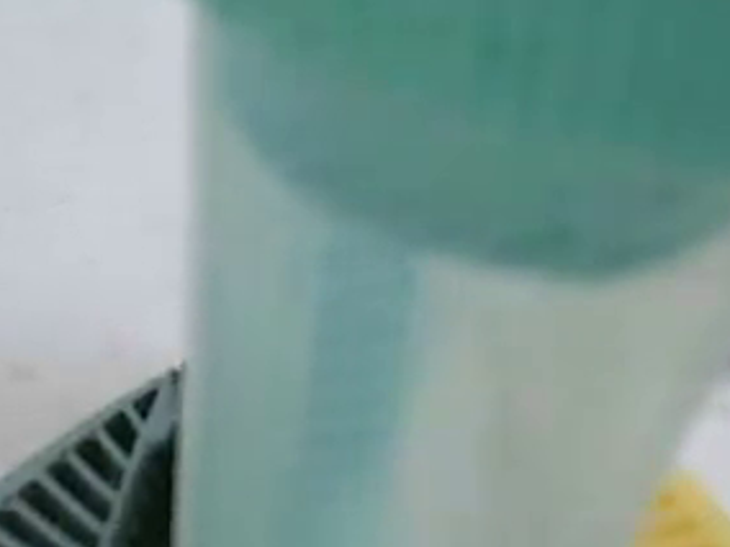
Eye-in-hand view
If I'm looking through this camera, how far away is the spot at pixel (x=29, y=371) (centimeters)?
27.8 centimeters

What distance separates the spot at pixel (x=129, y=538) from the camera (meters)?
0.108 meters

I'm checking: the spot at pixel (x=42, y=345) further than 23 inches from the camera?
no

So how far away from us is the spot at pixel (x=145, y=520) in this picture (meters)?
0.112 meters

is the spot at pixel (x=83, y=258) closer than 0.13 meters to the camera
no

